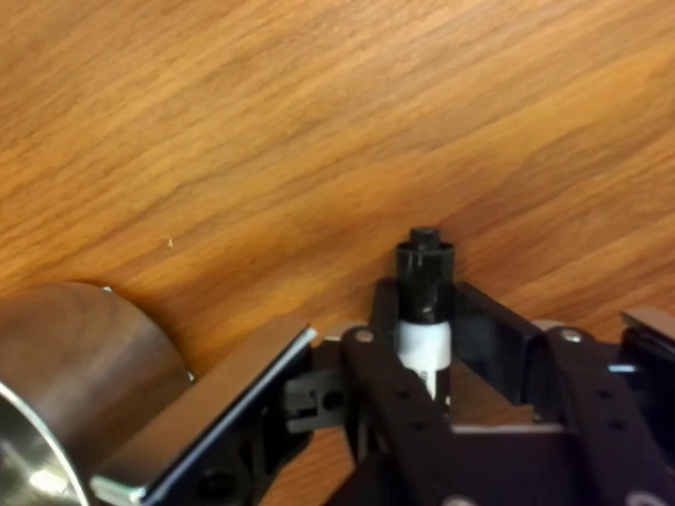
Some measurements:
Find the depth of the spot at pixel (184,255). 0.182 metres
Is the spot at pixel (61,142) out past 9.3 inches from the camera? No
